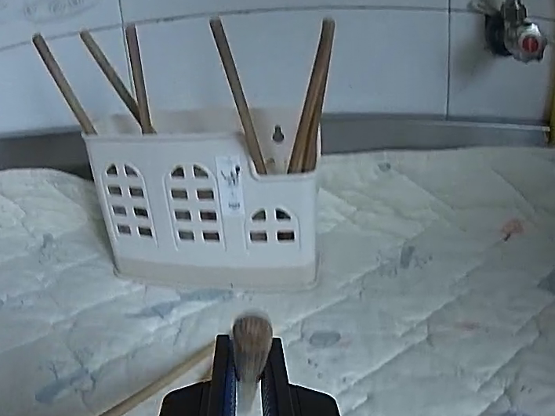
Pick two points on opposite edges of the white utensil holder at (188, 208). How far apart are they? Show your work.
Physical size ≈ 15.6 cm
Edges: (199, 111), (205, 286)
Size in pixels = √((205 - 199)² + (286 - 111)²) = 175 px
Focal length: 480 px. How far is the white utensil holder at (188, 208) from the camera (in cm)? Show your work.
Distance from the camera = focal length · physical size / size in pixels = 480 · 15.6 / 175 = 42.8 cm
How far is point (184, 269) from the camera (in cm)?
42.5
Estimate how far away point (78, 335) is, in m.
0.380
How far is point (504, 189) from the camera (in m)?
0.438
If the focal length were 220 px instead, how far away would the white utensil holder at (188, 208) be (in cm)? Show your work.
Distance from the camera = focal length · physical size / size in pixels = 220 · 15.6 / 175 = 19.6 cm
